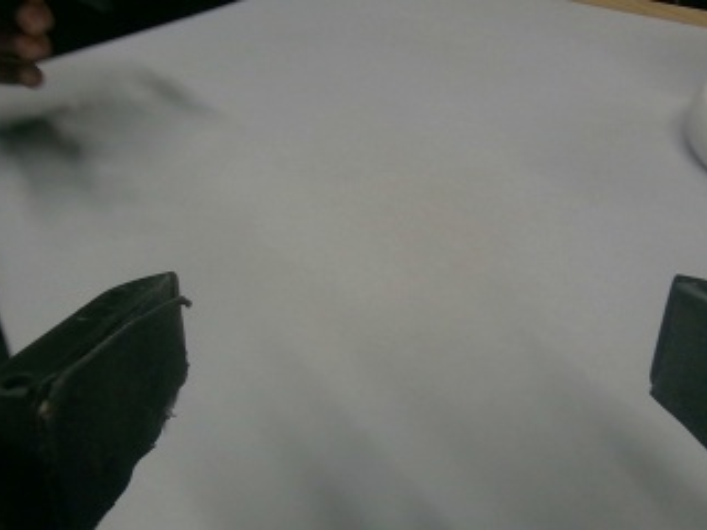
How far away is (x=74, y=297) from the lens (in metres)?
0.234

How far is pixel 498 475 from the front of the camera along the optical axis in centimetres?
15.2

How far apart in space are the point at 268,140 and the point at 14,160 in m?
0.179

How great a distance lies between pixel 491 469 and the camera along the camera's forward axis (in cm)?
15.4

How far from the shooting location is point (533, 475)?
0.496ft

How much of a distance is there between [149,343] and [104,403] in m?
0.013

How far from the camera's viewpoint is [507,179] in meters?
0.261

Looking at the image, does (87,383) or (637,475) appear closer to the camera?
(87,383)

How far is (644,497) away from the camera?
14.2 centimetres

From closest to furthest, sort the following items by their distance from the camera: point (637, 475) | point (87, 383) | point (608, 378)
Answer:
point (87, 383) → point (637, 475) → point (608, 378)

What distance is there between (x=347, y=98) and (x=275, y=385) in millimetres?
236

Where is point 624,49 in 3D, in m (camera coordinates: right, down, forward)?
(0.206, -0.164, 0.356)

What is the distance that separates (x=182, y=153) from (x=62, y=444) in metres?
0.290

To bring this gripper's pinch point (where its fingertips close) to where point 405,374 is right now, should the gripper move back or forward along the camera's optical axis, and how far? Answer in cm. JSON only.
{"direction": "forward", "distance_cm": 7.1}

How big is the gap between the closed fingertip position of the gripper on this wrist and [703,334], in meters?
0.058

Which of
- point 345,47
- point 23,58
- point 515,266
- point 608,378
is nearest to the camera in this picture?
point 608,378

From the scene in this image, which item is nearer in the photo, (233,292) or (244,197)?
(233,292)

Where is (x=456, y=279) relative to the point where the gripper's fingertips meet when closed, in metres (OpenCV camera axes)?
(0.034, 0.000, 0.102)

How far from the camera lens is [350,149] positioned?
0.985ft

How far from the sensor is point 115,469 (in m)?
0.067

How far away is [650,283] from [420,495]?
132 mm

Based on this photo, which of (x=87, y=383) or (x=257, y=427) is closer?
(x=87, y=383)

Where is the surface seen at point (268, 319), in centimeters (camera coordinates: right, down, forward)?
(-3.7, 2.4, 21.1)

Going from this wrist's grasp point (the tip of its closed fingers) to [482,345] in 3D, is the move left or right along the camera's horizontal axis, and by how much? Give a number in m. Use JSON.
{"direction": "right", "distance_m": 0.039}

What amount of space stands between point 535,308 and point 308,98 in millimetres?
239

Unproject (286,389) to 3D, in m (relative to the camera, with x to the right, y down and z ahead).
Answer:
(-0.026, 0.048, 0.185)

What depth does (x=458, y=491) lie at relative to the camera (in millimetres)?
151
